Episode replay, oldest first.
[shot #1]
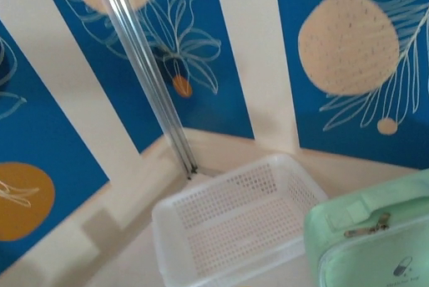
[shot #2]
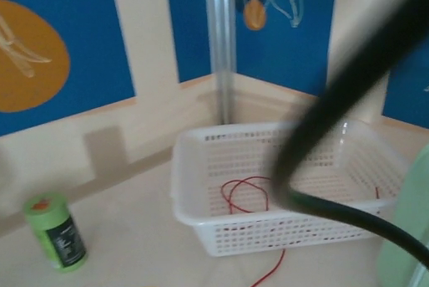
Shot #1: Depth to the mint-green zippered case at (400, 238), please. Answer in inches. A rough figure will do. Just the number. 17
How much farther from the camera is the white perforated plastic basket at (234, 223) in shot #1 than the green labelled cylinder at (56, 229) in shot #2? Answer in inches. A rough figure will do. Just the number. 15
